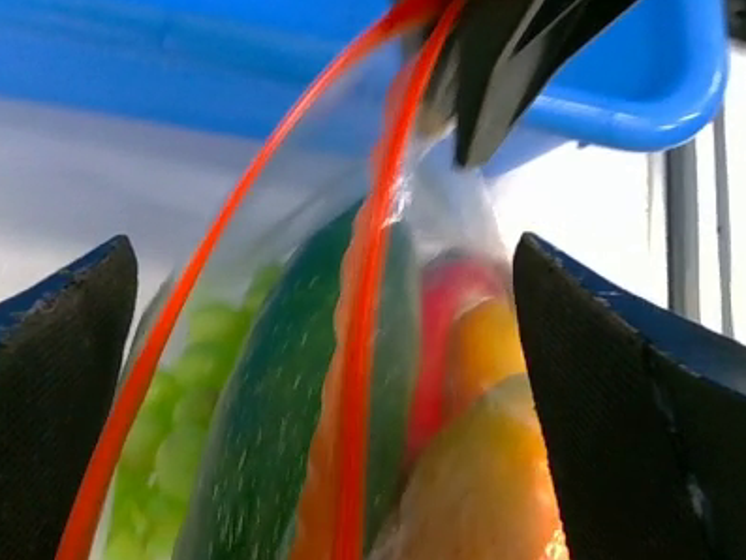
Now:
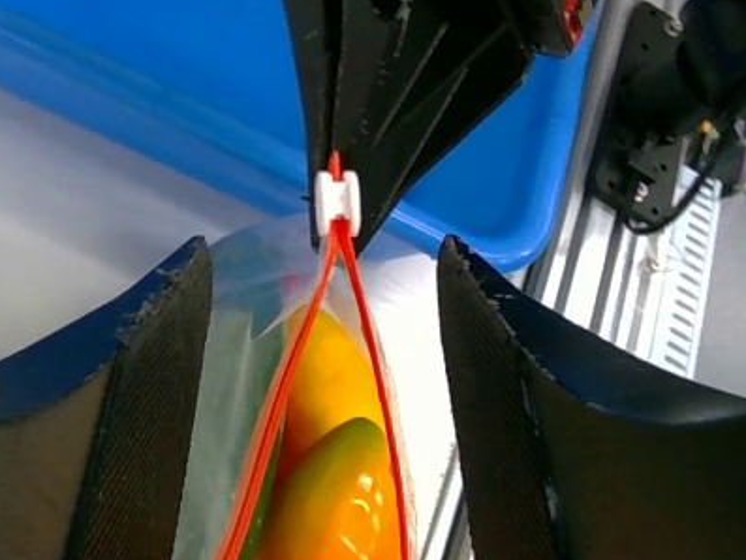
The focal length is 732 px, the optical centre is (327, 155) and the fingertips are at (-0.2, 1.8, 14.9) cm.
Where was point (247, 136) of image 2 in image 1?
[281, 48]
